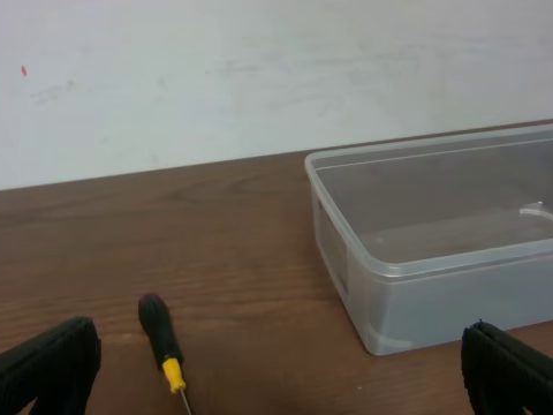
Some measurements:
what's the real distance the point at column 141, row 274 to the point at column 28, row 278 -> 4.7 in
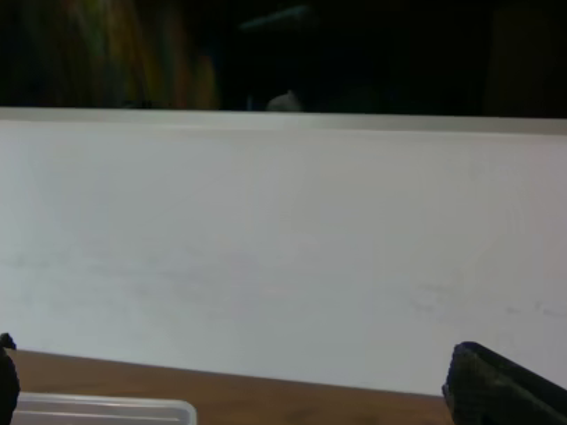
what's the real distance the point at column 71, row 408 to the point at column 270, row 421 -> 9.9 in
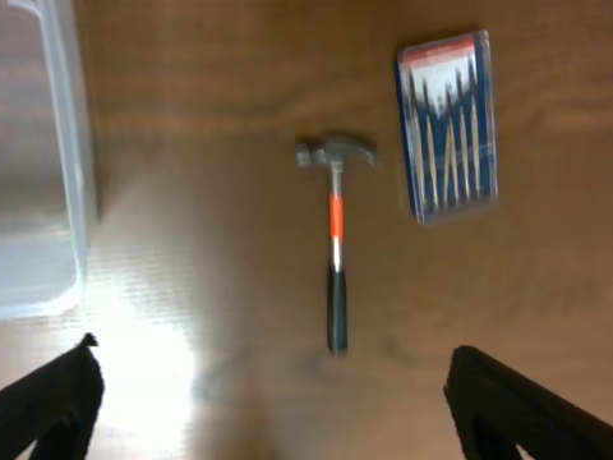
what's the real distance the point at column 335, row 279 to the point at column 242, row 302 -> 3.1 in
